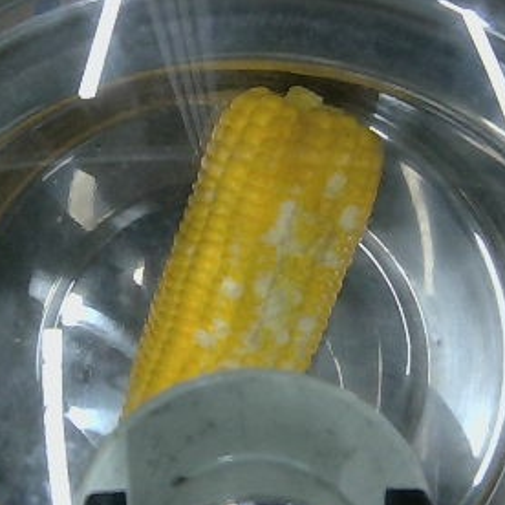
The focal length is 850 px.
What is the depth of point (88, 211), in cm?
28.0
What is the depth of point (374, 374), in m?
0.296
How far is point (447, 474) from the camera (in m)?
0.286
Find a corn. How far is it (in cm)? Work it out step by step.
Location: (284, 193)
Endpoints: (175, 235), (337, 293)
Size in the image = √((337 - 175)² + (293 - 235)²) = 172 px
True size ≈ 5.0 cm
Distance = focal length × true size / size in the image = 850 × 5.0 / 172 = 24.7 cm
